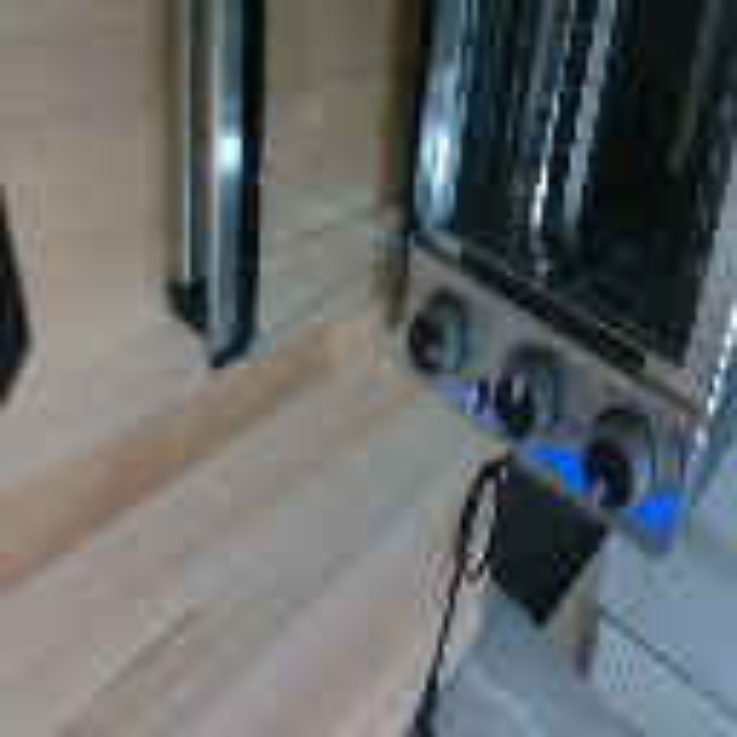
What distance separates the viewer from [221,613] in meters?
0.460

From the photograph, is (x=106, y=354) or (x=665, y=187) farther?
(x=665, y=187)

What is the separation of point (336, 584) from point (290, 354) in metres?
0.184

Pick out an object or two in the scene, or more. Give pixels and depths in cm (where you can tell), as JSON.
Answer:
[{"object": "oven", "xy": [578, 175], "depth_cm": 41.5}, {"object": "black cable", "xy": [463, 578]}]

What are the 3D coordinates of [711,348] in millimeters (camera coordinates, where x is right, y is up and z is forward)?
(176, 7, 369)

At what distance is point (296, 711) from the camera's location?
22.49 inches

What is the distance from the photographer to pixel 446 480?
0.670m

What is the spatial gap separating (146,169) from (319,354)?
0.163m

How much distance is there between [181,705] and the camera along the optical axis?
17.92 inches

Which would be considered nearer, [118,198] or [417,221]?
[118,198]

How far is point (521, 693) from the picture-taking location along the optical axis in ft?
2.803

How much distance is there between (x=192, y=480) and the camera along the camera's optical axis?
0.406m

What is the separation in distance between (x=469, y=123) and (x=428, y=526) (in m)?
0.302

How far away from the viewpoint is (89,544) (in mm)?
361

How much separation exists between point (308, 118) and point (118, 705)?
0.887 ft

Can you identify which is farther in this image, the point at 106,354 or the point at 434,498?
the point at 434,498

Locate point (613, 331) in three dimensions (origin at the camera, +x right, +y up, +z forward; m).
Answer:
(0.137, 0.015, 0.401)

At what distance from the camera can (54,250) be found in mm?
304
